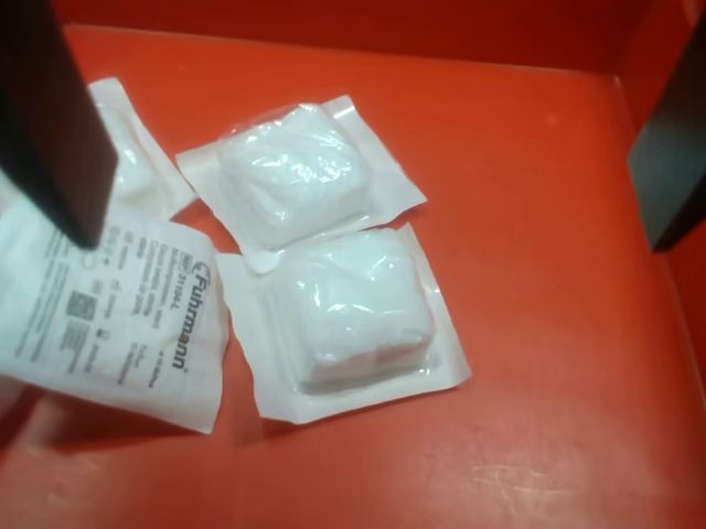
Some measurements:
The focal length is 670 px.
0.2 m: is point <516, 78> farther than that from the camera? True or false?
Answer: true
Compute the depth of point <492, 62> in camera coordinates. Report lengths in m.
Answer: 0.356 m
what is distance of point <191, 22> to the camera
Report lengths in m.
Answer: 0.341 m
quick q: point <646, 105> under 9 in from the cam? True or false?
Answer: false
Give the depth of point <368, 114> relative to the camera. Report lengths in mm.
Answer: 329 mm
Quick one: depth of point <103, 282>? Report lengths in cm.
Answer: 22.1 cm
